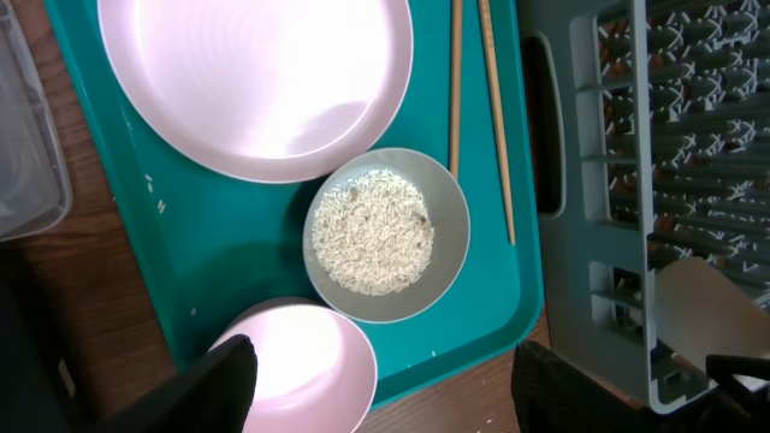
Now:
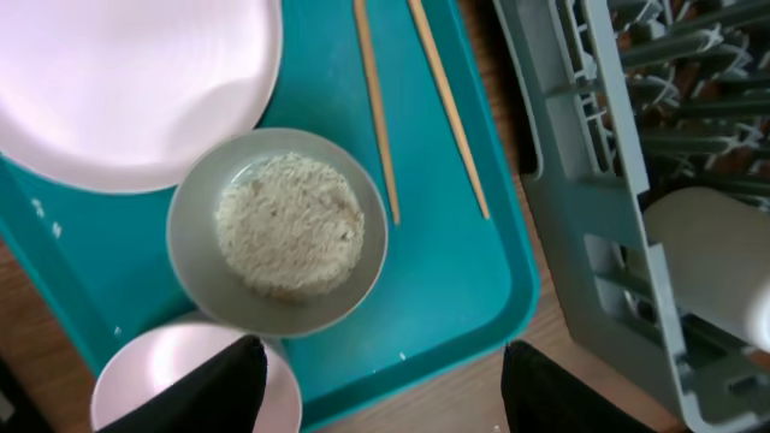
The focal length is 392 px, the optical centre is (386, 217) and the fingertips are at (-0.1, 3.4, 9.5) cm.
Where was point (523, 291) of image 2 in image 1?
[530, 304]
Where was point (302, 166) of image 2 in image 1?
[392, 182]
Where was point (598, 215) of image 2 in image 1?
[607, 248]
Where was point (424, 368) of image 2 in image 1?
[451, 365]
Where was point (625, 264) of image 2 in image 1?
[616, 287]
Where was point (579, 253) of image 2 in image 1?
[582, 275]
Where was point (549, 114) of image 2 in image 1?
[581, 172]
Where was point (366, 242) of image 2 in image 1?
[434, 251]
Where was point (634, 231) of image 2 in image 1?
[639, 259]
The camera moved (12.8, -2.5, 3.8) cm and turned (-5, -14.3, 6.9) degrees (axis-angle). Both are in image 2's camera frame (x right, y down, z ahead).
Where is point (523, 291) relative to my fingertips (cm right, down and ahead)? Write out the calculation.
Match in image 1: (530, 304)
Lens distortion: small
Without the rotation = (530, 304) rotated by (5, 14.3, -6.9) degrees = (661, 252)
Disparity in x = 661 - 523 = 138 px
Pixels from centre = 661 - 386 = 275 px
Depth = (focal length * move right - pixels from centre * move ahead) / disparity = (392 * 12.8 - 275 * 3.8) / 138 = (5017.6 - 1045) / 138 = 3972.6 / 138 = 28.8 cm
Right of the camera = (x - centre x) * depth / focal length = (523 - 386) * 28.8 / 392 = 10.1 cm
Down from the camera = (y - centre y) * depth / focal length = (291 - 217) * 28.8 / 392 = 5.4 cm
Offset = (right, down, depth) - fingertips = (10.1, 5.4, 28.8) - (-0.1, 3.4, 9.5) = (10.2, 2.0, 19.3) cm
Between the fingers? no
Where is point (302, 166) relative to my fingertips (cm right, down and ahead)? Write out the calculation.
Match in image 1: (392, 182)
Lens distortion: small
Without the rotation = (392, 182) rotated by (5, 14.3, -6.9) degrees = (486, 139)
Disparity in x = 486 - 302 = 184 px
Pixels from centre = 486 - 386 = 100 px
Depth = (focal length * move right - pixels from centre * move ahead) / disparity = (392 * 12.8 - 100 * 3.8) / 184 = (5017.6 - 380) / 184 = 4637.6 / 184 = 25.2 cm
Right of the camera = (x - centre x) * depth / focal length = (302 - 386) * 25.2 / 392 = -5.4 cm
Down from the camera = (y - centre y) * depth / focal length = (166 - 217) * 25.2 / 392 = -3.3 cm
Offset = (right, down, depth) - fingertips = (-5.4, -3.3, 25.2) - (-0.1, 3.4, 9.5) = (-5.3, -6.7, 15.7) cm
Between the fingers? no
